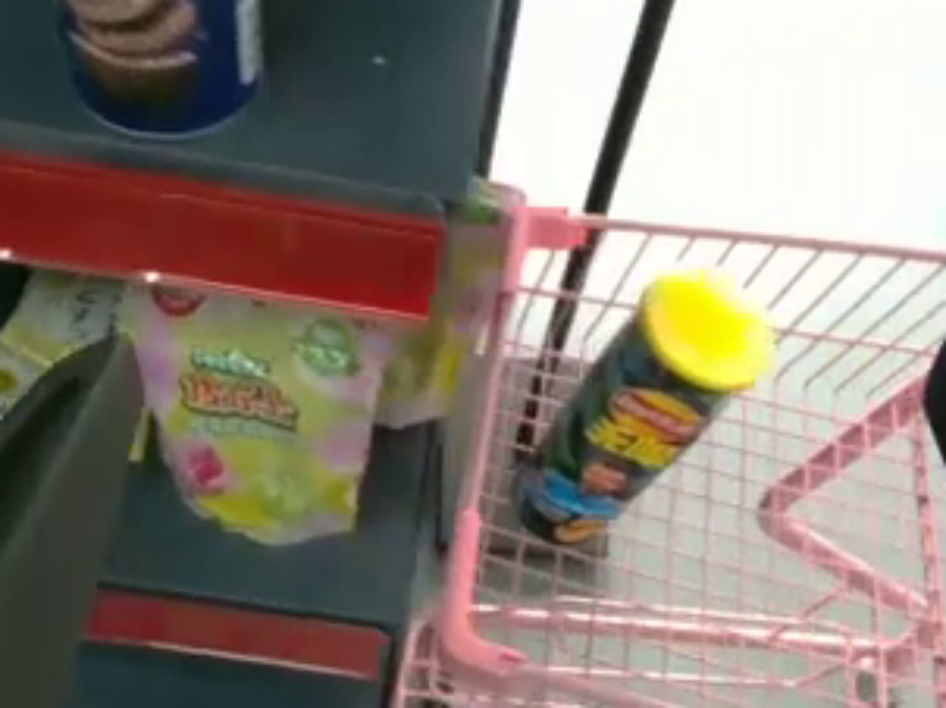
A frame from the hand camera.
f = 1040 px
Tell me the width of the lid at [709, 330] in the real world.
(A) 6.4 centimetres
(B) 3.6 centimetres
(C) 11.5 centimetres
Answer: A
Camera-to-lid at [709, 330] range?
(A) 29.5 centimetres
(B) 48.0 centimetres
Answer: B
